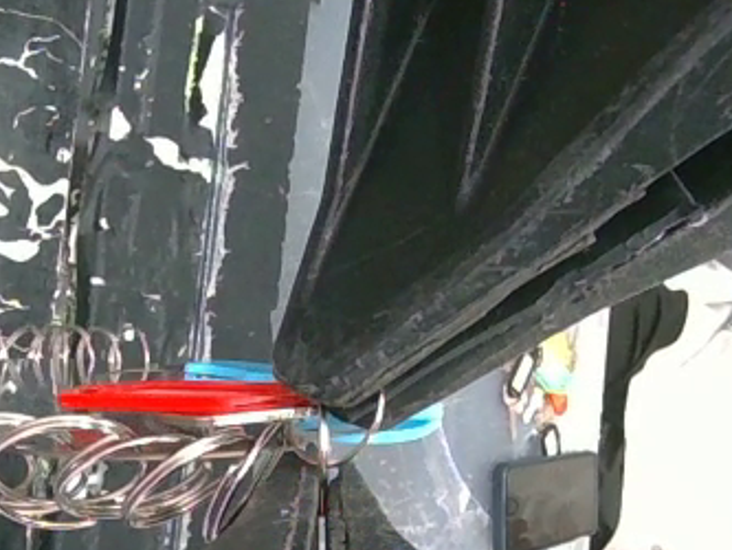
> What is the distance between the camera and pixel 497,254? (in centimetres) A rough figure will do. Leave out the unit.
11
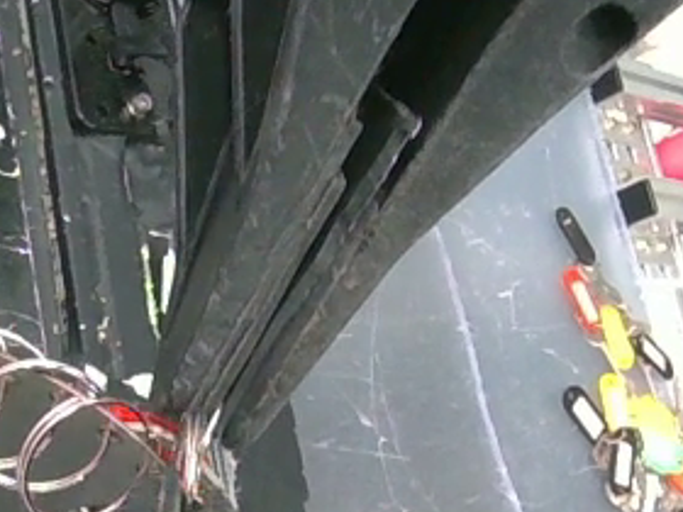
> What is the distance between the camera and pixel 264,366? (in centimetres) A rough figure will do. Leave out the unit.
15
